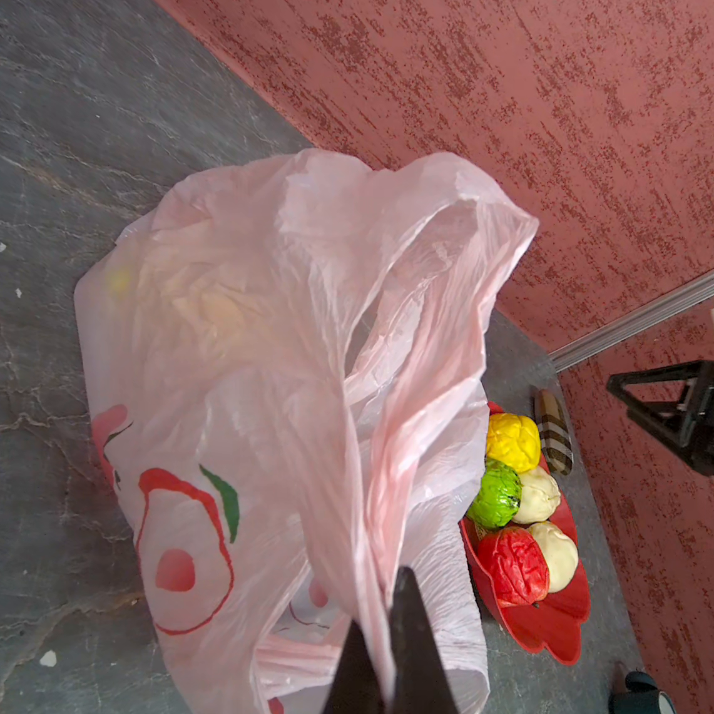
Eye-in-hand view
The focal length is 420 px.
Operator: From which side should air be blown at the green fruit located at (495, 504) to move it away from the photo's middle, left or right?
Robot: Left
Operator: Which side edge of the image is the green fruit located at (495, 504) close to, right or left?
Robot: Right
